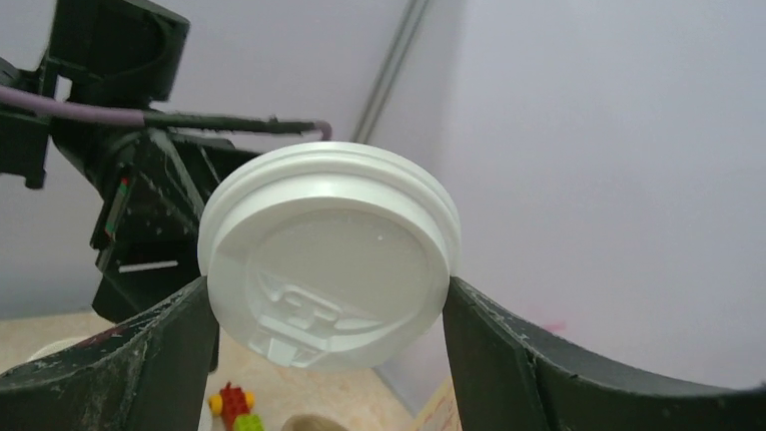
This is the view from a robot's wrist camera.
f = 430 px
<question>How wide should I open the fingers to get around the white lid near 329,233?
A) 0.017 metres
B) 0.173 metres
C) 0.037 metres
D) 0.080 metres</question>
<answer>D)</answer>
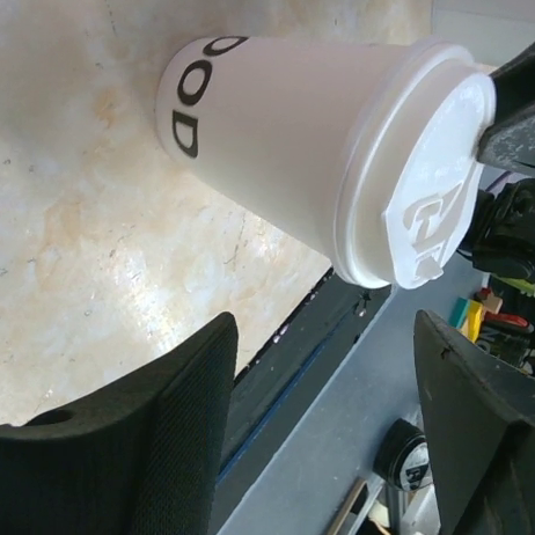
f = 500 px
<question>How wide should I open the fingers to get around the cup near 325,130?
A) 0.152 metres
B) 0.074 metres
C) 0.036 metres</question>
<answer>B)</answer>
